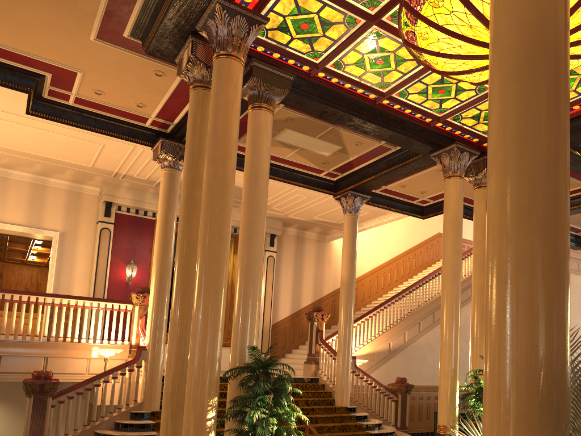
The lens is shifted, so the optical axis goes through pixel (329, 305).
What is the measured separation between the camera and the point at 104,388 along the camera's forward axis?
8.47 meters

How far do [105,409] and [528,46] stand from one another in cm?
1221

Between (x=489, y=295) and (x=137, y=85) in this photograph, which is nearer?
(x=489, y=295)

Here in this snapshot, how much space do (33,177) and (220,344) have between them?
400 inches

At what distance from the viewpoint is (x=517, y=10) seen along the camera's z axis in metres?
2.19

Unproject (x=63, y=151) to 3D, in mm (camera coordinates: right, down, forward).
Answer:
(-5921, -3418, 10910)

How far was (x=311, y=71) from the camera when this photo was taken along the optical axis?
7.25m

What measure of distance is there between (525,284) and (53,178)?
44.7 ft

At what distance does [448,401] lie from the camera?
8.51 meters

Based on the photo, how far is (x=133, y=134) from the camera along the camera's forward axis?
9.29 m

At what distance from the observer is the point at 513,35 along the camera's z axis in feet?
7.17

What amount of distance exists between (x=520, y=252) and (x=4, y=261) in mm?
18470

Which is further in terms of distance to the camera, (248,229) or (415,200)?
(415,200)

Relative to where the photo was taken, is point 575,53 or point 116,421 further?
point 116,421

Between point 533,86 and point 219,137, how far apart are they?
4112 mm

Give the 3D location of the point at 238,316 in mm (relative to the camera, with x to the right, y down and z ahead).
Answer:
(-1188, 138, 6464)

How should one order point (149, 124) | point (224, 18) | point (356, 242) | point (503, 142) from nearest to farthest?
point (503, 142) < point (224, 18) < point (149, 124) < point (356, 242)

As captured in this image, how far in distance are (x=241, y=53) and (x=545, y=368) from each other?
526 cm

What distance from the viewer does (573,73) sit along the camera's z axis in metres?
7.09

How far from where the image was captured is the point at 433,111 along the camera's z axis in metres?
8.31

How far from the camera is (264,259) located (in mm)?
15693

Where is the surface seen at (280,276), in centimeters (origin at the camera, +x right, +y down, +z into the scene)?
(-164, -98, 1626)

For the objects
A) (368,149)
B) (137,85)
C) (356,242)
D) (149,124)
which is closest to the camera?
(137,85)
